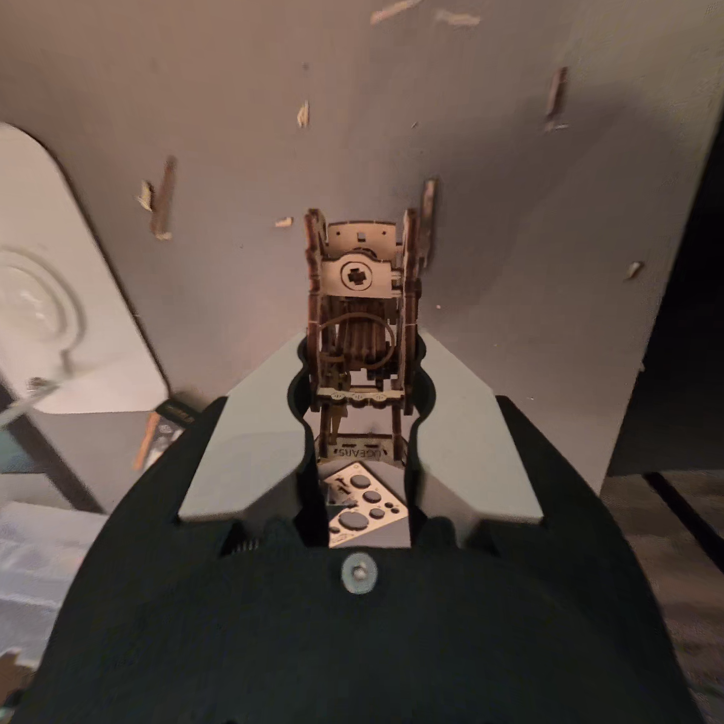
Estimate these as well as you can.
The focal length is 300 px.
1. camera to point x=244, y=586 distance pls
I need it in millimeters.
48mm
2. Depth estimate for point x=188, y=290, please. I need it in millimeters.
236mm
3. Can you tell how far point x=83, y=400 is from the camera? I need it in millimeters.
299mm
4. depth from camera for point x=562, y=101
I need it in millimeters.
159mm
